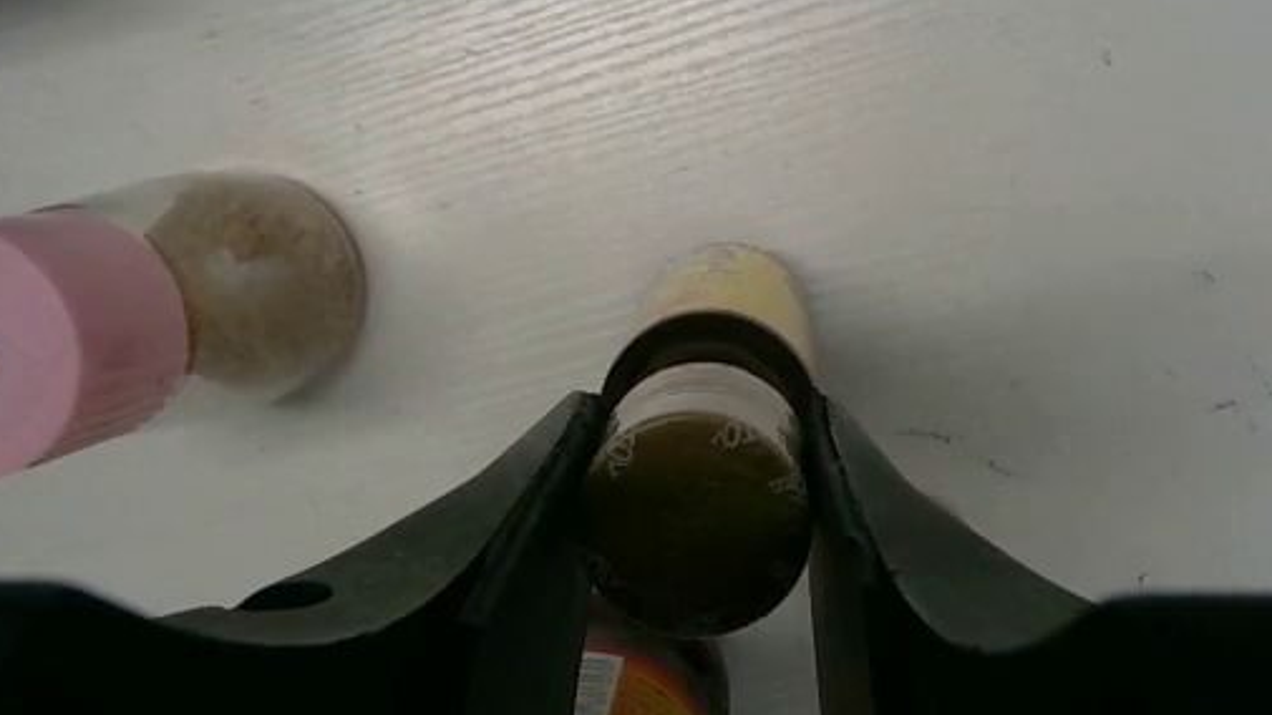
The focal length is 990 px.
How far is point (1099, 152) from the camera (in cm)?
26.7
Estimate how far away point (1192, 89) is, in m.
0.264
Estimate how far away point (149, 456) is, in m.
0.281
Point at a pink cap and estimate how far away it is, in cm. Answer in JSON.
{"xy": [61, 305], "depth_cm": 16.8}
